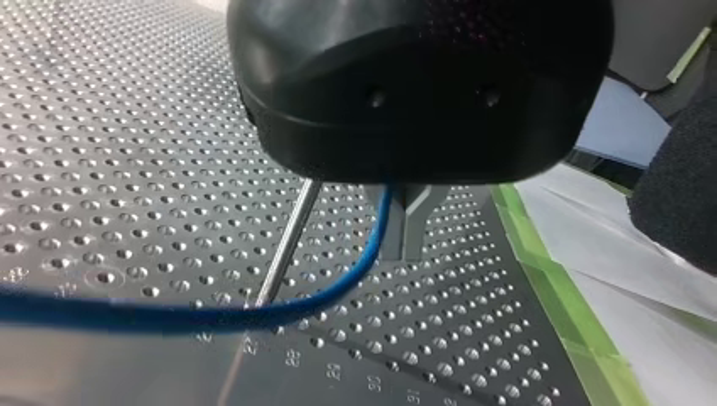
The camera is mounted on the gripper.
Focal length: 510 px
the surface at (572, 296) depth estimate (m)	0.409
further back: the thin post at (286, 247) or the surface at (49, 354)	thin post at (286, 247)
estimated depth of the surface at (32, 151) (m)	0.291
